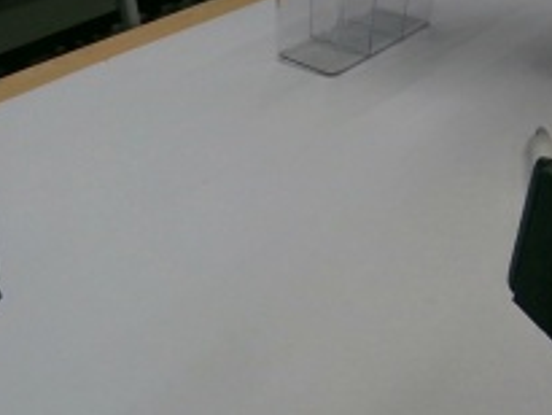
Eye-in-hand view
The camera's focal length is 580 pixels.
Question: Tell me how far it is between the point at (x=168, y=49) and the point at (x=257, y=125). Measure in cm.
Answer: My estimate is 16.6 cm.

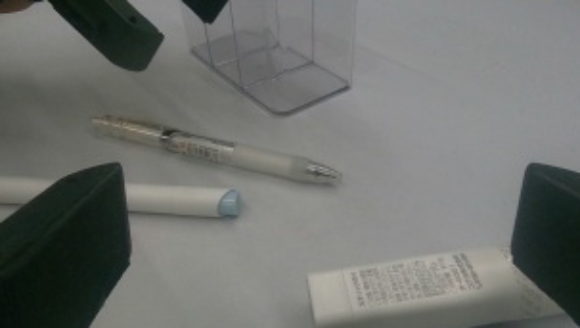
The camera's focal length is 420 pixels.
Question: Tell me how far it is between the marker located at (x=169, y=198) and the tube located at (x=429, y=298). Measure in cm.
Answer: My estimate is 11.2 cm.

